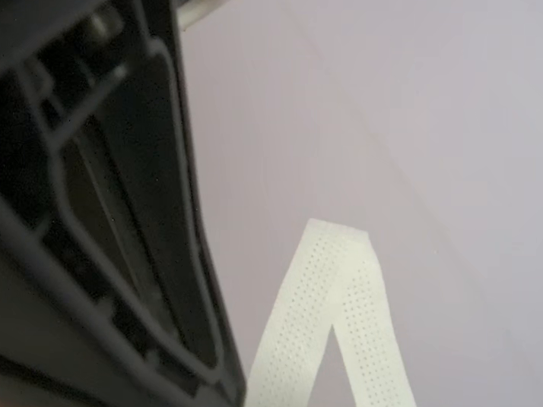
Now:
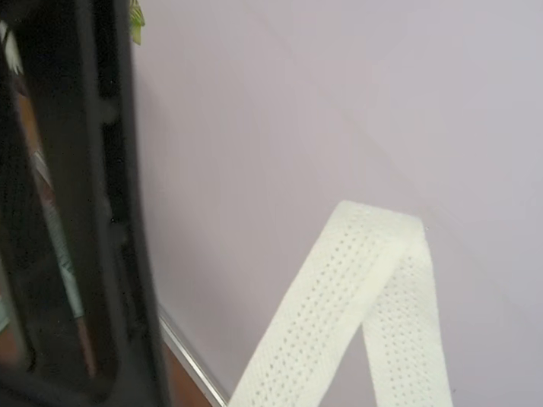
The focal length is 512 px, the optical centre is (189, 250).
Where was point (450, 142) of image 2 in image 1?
[471, 175]
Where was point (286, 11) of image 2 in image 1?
[327, 24]
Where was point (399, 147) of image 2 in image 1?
[421, 173]
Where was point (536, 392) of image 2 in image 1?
out of view
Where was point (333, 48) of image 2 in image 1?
[369, 68]
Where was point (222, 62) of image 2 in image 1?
[256, 65]
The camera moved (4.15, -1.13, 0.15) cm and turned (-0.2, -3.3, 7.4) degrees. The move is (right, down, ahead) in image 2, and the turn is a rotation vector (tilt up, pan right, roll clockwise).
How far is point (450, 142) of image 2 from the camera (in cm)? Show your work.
In image 1: (471, 175)
Lens distortion: small, but non-square pixels can throw off triangulation
Estimated depth: about 42.9 cm
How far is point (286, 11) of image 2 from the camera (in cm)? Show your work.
In image 1: (327, 24)
Lens distortion: small, but non-square pixels can throw off triangulation
Estimated depth: about 47.7 cm
